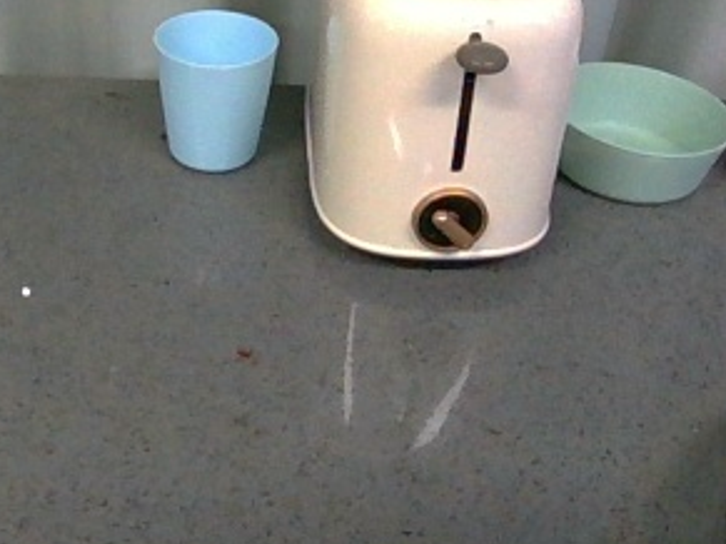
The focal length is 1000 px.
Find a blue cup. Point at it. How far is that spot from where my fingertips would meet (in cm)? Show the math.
Where the fingertips would meet: pixel (335, 361), depth ≈ 10.2 cm
Blue cup: pixel (230, 48), depth ≈ 64.9 cm
Forward = object depth − fingertip depth = 64.9 − 10.2 = 54.7 cm
Right of the fingertips ≈ -2.0 cm
Down from the fingertips ≈ -8.8 cm
Distance = √(forward² + right² + down²) = √(54.7² + (-2.0)² + (-8.8)²) = 55.4 cm
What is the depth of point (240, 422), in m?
0.46
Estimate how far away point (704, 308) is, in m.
0.54
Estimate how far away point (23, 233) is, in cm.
57.7
